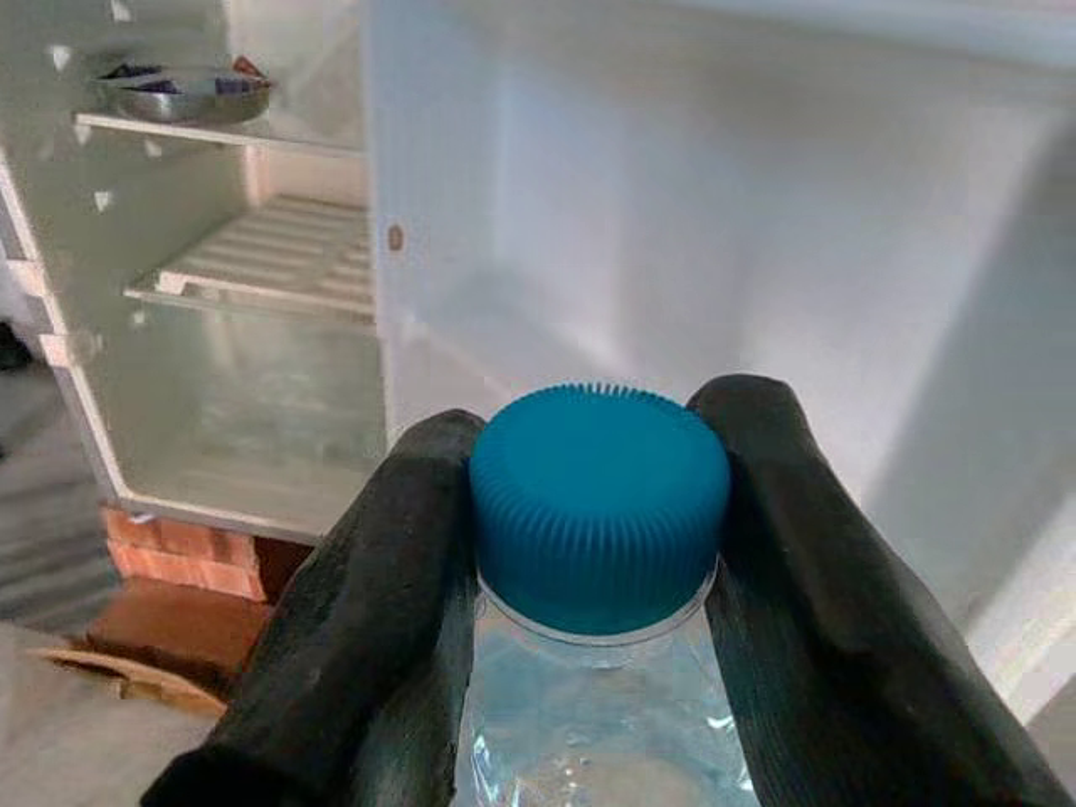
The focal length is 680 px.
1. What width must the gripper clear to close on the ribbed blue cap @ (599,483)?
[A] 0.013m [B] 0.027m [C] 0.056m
B
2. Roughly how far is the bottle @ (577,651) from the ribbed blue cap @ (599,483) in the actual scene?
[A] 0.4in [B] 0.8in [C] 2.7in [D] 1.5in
B
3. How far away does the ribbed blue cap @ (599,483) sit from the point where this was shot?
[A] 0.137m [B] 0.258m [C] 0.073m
C
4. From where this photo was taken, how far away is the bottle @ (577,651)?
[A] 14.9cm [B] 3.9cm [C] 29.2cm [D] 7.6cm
D
